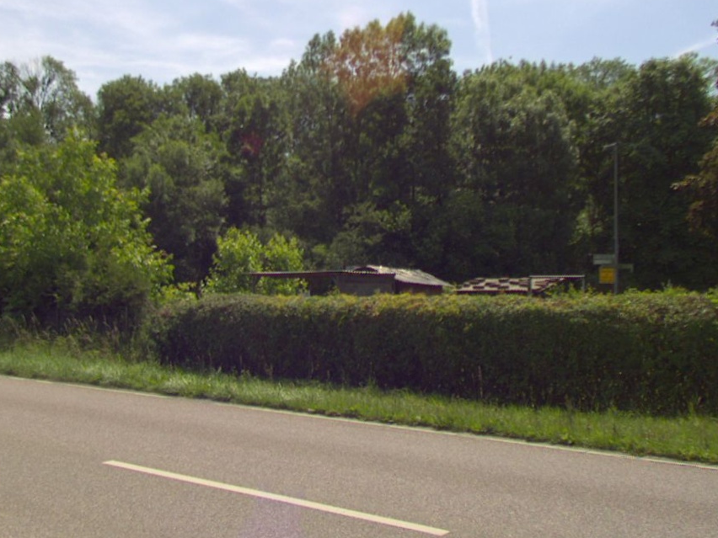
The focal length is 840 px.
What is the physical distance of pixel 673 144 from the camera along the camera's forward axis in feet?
176

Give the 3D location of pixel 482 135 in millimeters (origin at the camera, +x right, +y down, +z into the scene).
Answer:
(6948, -7527, 50409)

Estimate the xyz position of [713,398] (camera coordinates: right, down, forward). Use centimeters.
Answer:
(426, 154, 1117)

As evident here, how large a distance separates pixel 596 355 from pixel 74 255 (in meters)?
12.2

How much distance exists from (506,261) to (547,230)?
2.89 m

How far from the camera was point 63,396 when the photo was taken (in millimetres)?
11031

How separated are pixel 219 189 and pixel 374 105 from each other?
11.3 m

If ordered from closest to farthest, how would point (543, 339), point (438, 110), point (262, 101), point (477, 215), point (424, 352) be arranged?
1. point (543, 339)
2. point (424, 352)
3. point (477, 215)
4. point (438, 110)
5. point (262, 101)

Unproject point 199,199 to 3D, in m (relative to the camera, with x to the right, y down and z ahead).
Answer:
(-10.51, -4.41, 54.50)

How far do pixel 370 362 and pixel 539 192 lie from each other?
1957 inches

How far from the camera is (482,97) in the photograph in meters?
51.8

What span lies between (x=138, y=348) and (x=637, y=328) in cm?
964

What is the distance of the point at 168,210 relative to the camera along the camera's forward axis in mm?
54439

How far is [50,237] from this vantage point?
1949 cm

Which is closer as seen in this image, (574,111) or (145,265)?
(145,265)

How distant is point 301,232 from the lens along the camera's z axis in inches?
2016

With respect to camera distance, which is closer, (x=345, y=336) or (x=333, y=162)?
(x=345, y=336)

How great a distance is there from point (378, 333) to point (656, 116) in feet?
158

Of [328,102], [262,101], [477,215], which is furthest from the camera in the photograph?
[262,101]

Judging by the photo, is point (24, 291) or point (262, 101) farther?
point (262, 101)

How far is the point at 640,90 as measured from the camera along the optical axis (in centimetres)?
5430

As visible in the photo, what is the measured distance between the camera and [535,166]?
52.0 metres

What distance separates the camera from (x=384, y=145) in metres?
53.6
